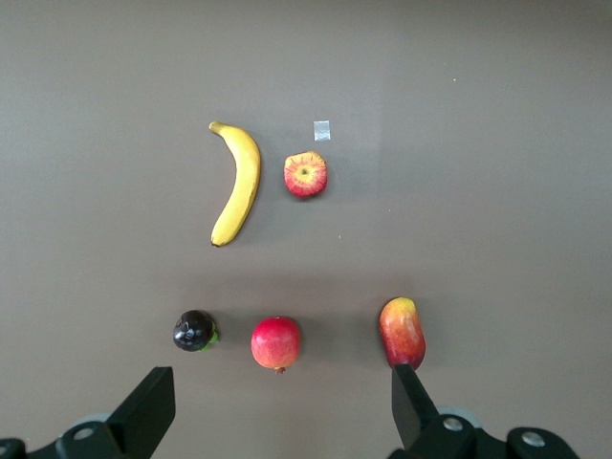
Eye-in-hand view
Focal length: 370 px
Find a red-yellow mango and give the pixel.
(402, 332)
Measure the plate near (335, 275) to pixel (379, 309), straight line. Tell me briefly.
I can't spot any plate.
Guess how far pixel (408, 21) is from the lens. Tell me briefly.
Roughly 21.5 inches from the viewpoint.
What's the distance from my viewpoint to the red pomegranate? Tell me briefly.
Estimated at 21.4 inches.
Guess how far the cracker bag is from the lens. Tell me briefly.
No cracker bag in view, so I can't say.
Does this frame include the small dark fruit? (yes/no)
Yes
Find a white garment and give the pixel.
I'd need a view that shows the white garment, and this one doesn't.
How far is the long yellow banana from me, looking through this camera? Tell me briefly.
Roughly 21.7 inches.
